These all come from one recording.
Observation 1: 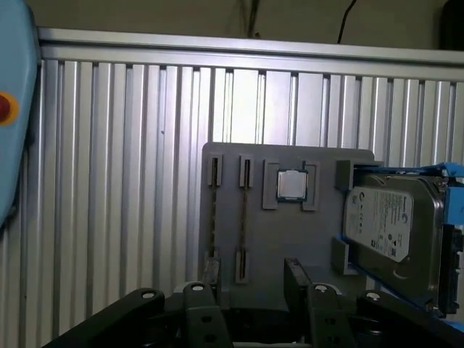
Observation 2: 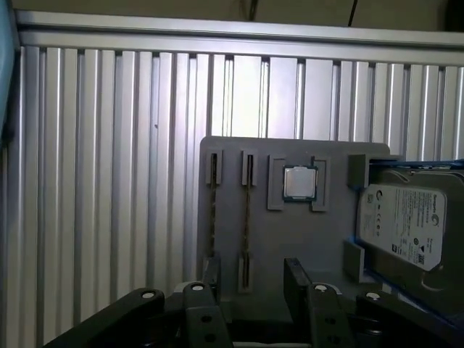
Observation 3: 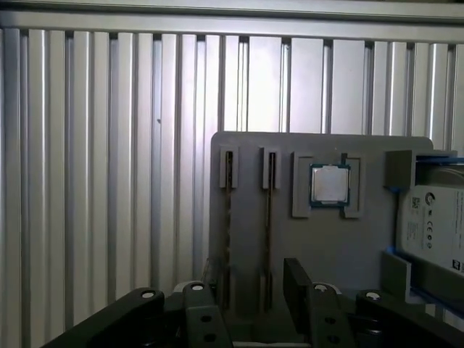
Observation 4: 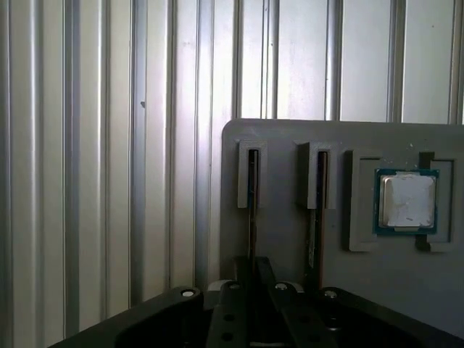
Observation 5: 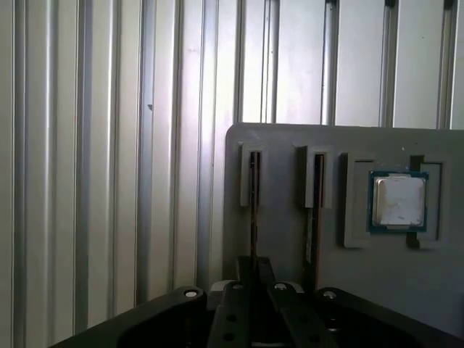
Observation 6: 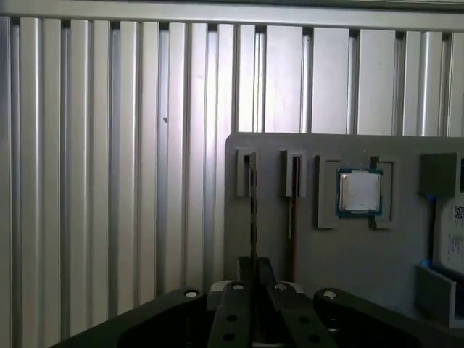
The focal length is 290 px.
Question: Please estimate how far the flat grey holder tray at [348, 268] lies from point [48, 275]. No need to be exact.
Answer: 25 centimetres

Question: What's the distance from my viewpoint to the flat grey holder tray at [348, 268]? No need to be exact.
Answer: 23 centimetres

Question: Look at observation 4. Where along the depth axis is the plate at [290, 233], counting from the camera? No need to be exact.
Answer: 17 centimetres

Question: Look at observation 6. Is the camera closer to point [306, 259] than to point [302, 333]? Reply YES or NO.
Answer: NO

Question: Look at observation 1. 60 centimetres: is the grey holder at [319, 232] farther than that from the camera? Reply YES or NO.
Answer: NO

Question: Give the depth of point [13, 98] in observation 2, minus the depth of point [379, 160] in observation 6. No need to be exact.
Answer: 8 centimetres

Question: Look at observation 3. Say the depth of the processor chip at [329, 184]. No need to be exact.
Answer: 25 centimetres

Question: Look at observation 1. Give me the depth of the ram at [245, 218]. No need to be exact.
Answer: 34 centimetres

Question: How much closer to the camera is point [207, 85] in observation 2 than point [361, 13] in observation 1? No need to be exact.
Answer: 75 centimetres

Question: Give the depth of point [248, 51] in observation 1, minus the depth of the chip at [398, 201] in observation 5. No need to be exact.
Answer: 17 centimetres

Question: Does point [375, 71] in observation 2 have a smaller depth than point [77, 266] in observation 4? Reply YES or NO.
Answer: NO

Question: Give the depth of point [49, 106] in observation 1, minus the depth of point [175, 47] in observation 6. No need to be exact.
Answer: 10 centimetres

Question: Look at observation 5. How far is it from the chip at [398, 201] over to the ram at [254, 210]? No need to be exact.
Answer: 9 centimetres

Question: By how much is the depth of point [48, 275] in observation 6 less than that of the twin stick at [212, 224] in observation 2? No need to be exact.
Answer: 7 centimetres

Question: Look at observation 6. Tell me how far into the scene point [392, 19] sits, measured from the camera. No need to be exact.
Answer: 24 centimetres

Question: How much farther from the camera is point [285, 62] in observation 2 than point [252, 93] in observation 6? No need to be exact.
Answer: 7 centimetres

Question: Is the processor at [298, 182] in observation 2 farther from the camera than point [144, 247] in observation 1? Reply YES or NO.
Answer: NO

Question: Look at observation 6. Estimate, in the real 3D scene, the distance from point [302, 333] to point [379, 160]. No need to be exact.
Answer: 18 centimetres

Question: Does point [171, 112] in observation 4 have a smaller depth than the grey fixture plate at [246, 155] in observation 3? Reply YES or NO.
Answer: YES

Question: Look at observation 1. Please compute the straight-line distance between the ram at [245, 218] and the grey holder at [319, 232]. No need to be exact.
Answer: 9 centimetres

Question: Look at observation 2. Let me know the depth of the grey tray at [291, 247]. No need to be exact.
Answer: 31 centimetres

